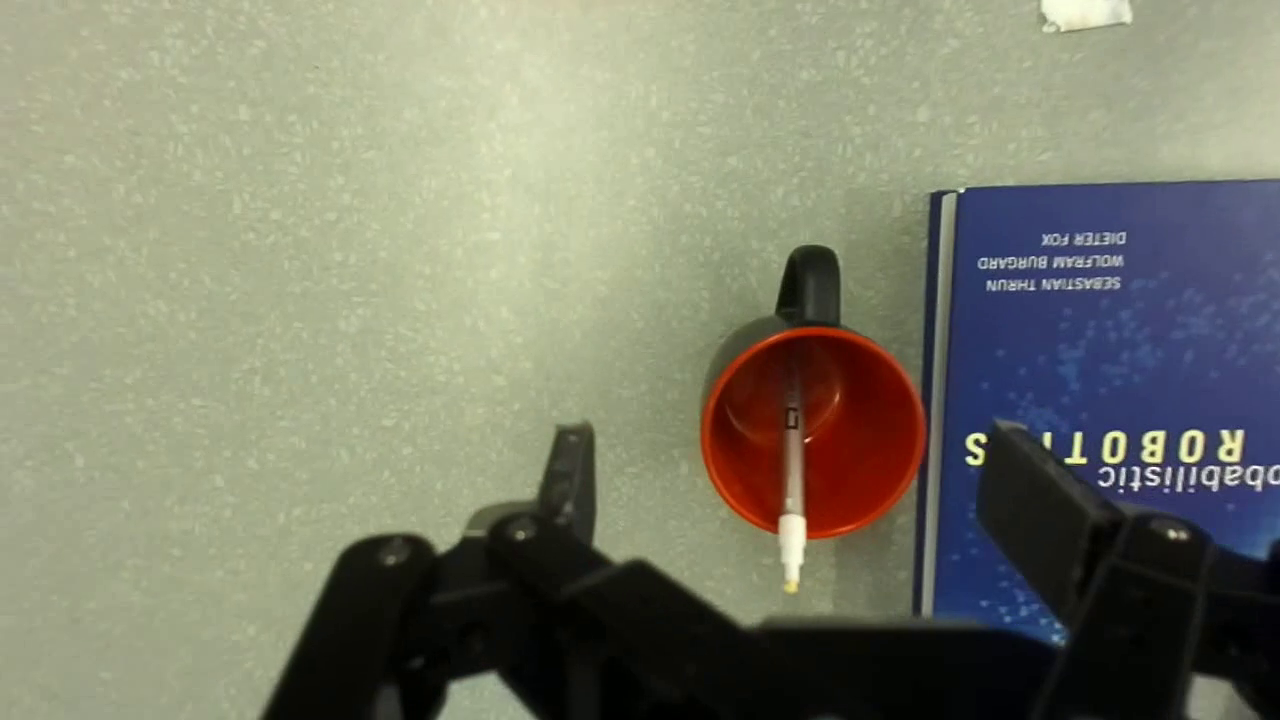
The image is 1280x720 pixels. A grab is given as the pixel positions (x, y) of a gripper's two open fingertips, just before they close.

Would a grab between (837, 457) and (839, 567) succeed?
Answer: Yes

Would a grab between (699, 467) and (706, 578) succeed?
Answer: No

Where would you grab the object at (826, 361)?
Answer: [[679, 392], [880, 323]]

